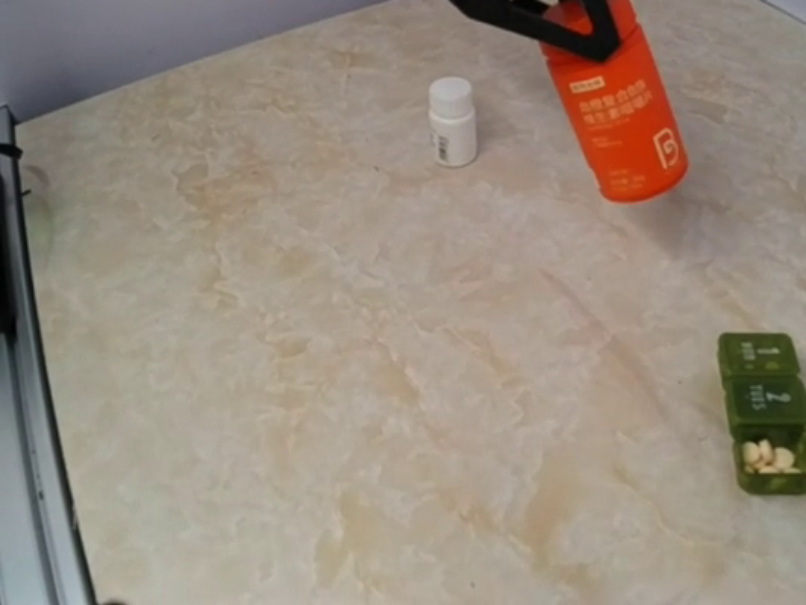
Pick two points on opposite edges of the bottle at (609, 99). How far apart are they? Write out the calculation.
Actual size ≈ 5.2 cm
Edges: (569, 116), (661, 79)
Apparent size = sqrt((661 - 569)^2 + (116 - 79)^2) = 99 px
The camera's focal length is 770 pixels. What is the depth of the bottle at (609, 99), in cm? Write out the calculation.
Distance = focal length * actual size / apparent size = 770 * 5.2 / 99 = 40.4 cm
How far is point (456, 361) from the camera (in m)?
0.424
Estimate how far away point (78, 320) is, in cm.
45.7
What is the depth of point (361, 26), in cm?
72.9
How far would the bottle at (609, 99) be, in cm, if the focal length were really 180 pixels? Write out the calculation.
Distance = focal length * actual size / apparent size = 180 * 5.2 / 99 = 9.5 cm
